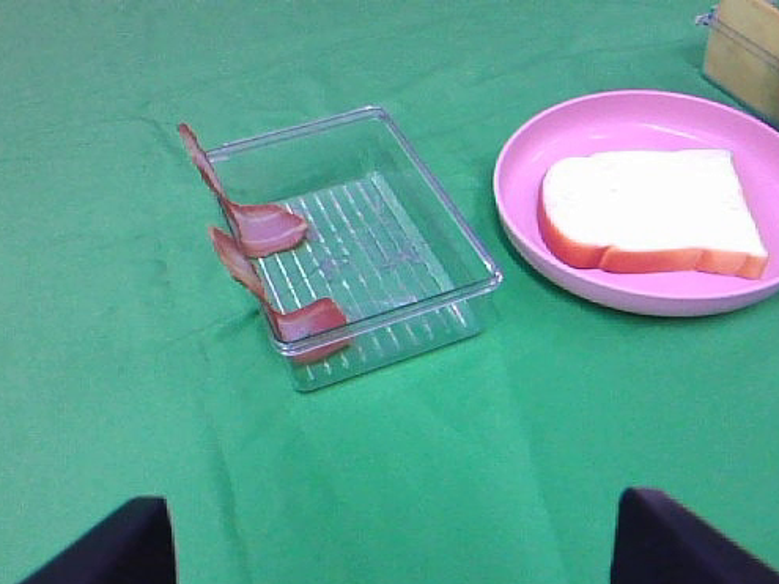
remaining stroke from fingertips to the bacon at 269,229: 16.7 in
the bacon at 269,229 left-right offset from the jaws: left: 3.0 in
